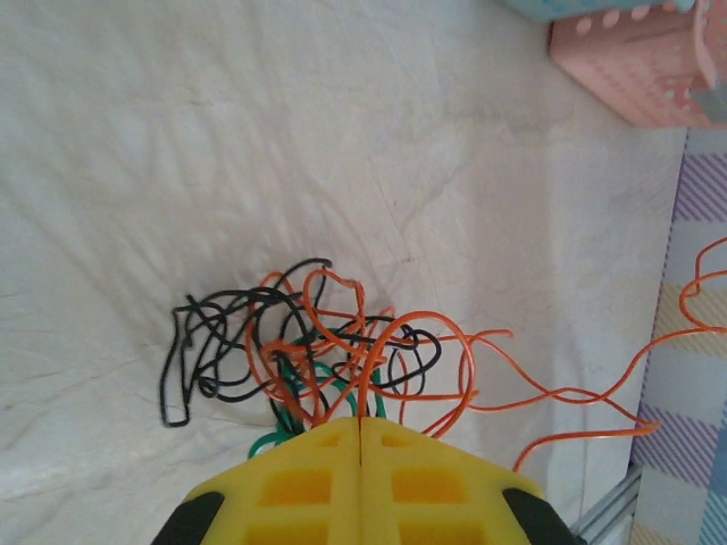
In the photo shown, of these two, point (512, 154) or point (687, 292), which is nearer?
point (512, 154)

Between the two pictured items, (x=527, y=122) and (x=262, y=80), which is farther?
(x=527, y=122)

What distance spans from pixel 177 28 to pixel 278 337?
4.61 inches

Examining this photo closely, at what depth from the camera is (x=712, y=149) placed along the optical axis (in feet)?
1.886

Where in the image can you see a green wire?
(337, 391)

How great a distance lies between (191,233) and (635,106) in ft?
1.177

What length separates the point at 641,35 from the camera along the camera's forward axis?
246 mm

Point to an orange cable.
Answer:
(375, 342)

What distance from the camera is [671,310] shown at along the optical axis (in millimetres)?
607

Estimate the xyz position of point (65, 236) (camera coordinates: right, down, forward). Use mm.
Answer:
(-86, -11, 131)

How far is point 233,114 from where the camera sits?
0.159 meters

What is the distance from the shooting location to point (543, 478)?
41.4 centimetres

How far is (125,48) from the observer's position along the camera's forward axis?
13.4 cm

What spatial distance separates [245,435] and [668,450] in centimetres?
66.4

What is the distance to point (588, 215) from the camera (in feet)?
1.236

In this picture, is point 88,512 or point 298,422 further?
point 298,422

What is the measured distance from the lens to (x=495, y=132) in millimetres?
268

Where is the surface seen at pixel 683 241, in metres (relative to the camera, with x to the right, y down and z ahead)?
(0.442, -0.044, 0.597)

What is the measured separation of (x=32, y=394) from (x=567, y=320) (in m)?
0.372
